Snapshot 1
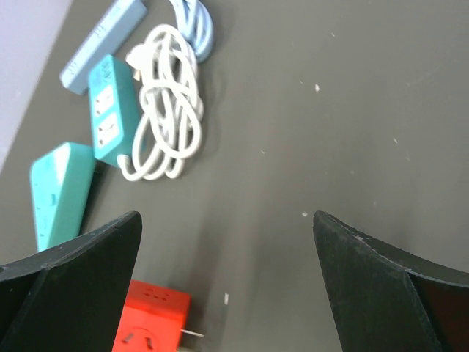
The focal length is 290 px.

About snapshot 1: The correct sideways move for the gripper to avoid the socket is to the right.
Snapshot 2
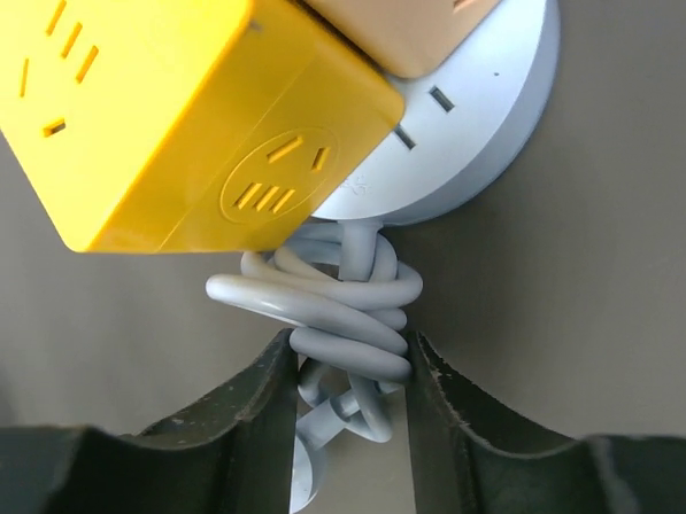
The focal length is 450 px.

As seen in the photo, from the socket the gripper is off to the left.
